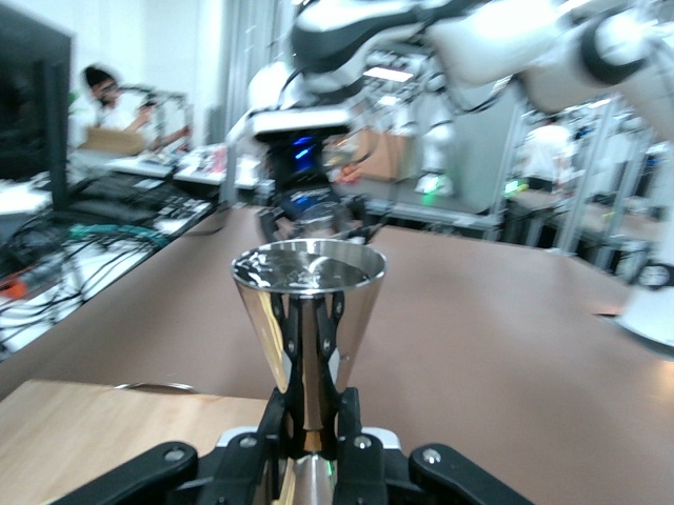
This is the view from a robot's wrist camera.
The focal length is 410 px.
### How far is it from the jigger seen at x=308, y=316 over to point x=155, y=344? (Unit: mm) No need to be exact. Write numbers in words.
four hundred seventy-two millimetres

### Give me the direct distance from point x=198, y=285 to point x=180, y=351. (Unit: mm) No need to be exact. Write numbers in words.
two hundred nineteen millimetres

### I'd like the distance from the camera to the jigger seen at x=308, y=316. (Unit: mm) No need to be exact. Write numbers in words.
one hundred four millimetres

### Please tell me the depth of point x=106, y=338 as seen from the camera. (Unit: mm) No need to be exact. Write numbers in words.
five hundred five millimetres

### Taking depth into account, what's the distance between point x=463, y=466 and point x=239, y=432? (Unit: mm) No need to be exact. Write numbers in words.
sixty-five millimetres

### Which is closer to where the photo was taken from, point x=198, y=285 or point x=180, y=351?
point x=180, y=351

### Find the distance between point x=239, y=432 and the camera. (Unit: mm) No need to be exact. Write numbers in words.
one hundred twenty-three millimetres

### I want to know how far point x=106, y=338 is from point x=311, y=64. (Unit: mm) No need to be exact. Write numbers in words.
four hundred six millimetres

